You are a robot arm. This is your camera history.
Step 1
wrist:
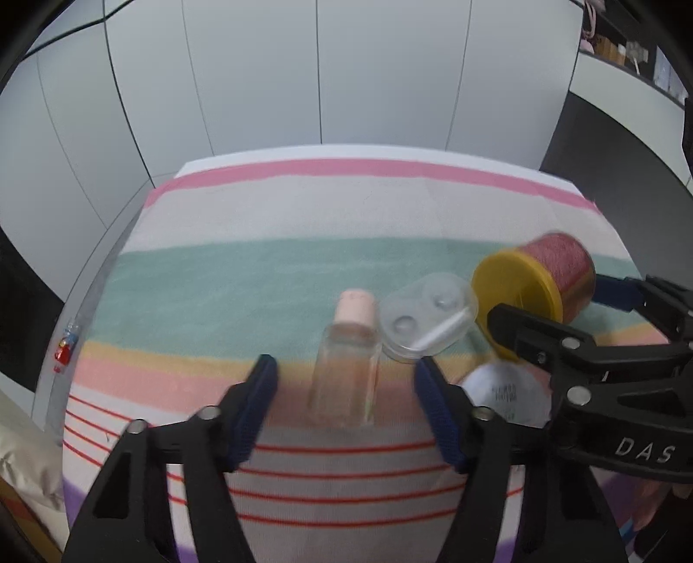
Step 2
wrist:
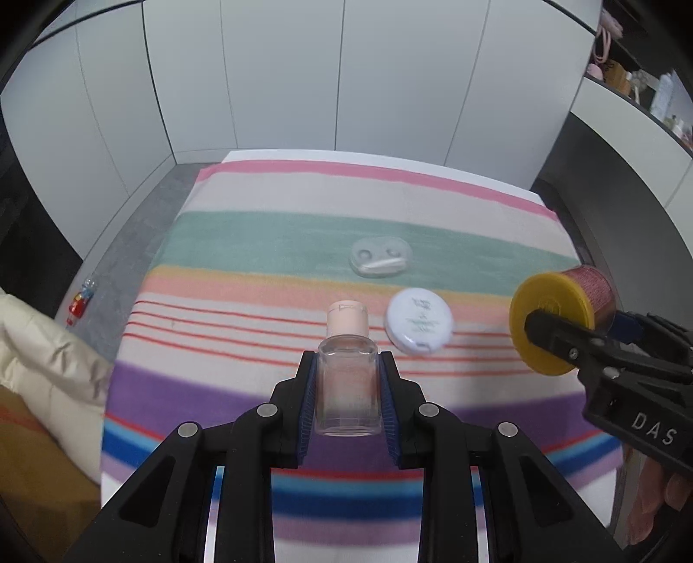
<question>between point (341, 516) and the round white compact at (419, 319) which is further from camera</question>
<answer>The round white compact at (419, 319)</answer>
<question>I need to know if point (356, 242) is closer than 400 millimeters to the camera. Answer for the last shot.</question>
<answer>Yes</answer>
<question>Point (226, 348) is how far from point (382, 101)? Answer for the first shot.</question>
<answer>~919 millimeters</answer>
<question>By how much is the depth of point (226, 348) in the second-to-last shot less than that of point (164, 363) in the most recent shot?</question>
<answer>52 millimeters</answer>
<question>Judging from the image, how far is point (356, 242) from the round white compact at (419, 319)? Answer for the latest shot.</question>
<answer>~94 millimeters</answer>
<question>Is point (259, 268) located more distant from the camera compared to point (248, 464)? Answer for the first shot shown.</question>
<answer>Yes</answer>
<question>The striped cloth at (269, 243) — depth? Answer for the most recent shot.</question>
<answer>~256 millimeters</answer>
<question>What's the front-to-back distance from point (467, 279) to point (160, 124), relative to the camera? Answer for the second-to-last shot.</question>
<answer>~603 millimeters</answer>
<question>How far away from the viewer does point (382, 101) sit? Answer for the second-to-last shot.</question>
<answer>~724 millimeters</answer>
